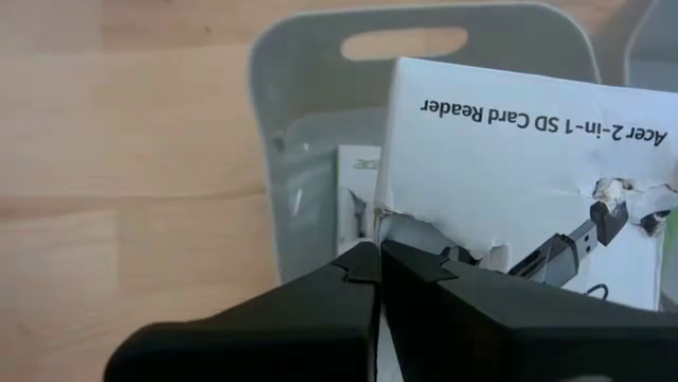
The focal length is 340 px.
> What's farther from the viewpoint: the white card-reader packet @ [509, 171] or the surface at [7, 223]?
The surface at [7, 223], it's more distant.
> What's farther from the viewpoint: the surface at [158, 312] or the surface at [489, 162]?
The surface at [158, 312], it's more distant.
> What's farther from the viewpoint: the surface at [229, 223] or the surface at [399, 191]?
The surface at [229, 223], it's more distant.
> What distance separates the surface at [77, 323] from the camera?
Maybe 17.9 centimetres.
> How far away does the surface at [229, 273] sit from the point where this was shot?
I'd say 19.1 centimetres.
